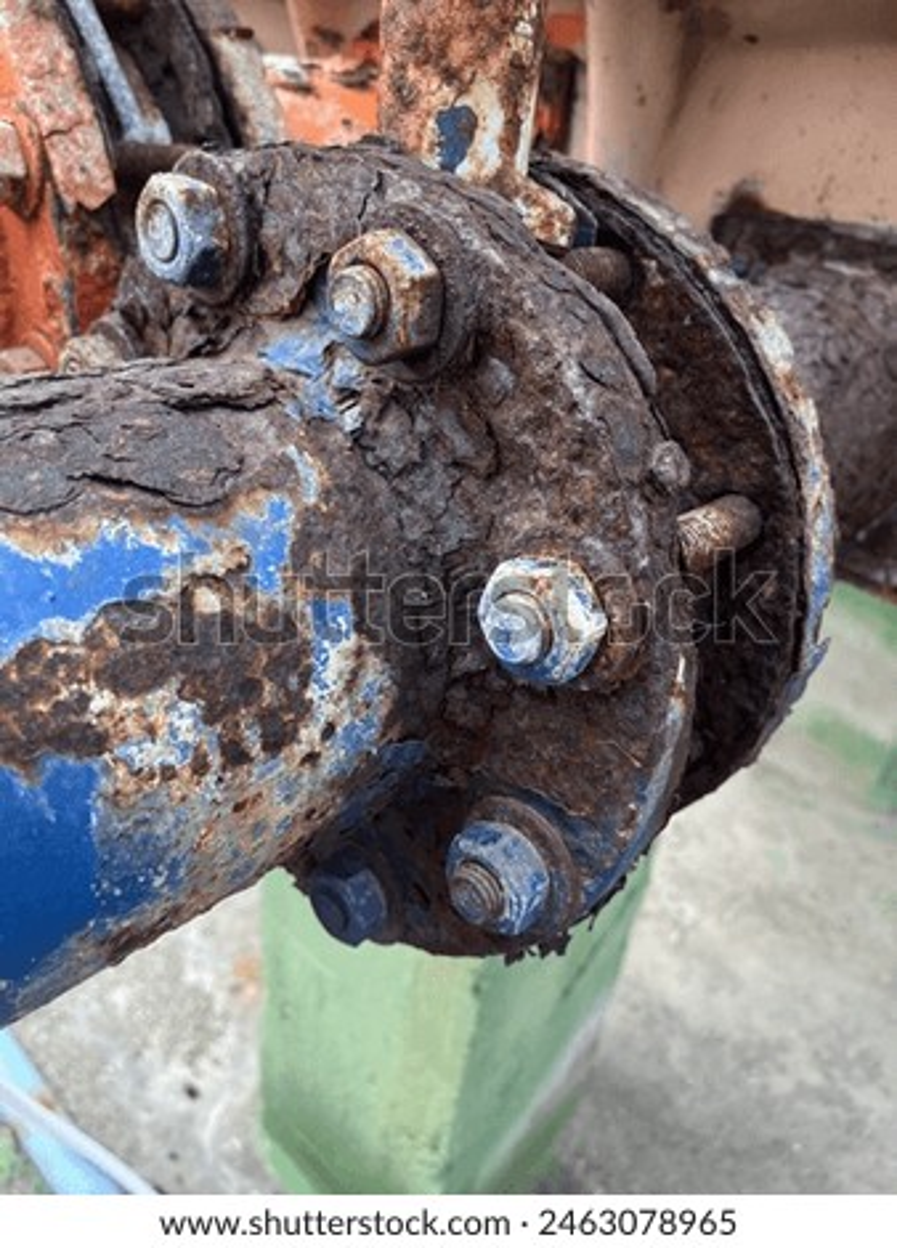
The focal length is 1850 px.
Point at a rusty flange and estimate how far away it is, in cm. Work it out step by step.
Location: (465, 513)
Edge pixels: (346, 155), (585, 912)
Apparent size = √((585 − 346)² + (912 − 155)²) = 794 px
Real size ≈ 19.9 cm
Depth = focal length × real size ÷ apparent size = 1850 × 19.9 ÷ 794 = 46.4 cm
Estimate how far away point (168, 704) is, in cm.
40.8
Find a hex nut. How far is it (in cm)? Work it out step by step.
Location: (402, 296)
Edge pixels: (380, 229), (404, 357)
Apparent size = √((404 − 380)² + (357 − 229)²) = 130 px
Real size ≈ 3.1 cm
Depth = focal length × real size ÷ apparent size = 1850 × 3.1 ÷ 130 = 44.1 cm
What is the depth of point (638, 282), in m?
0.54
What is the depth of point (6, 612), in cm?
38.6
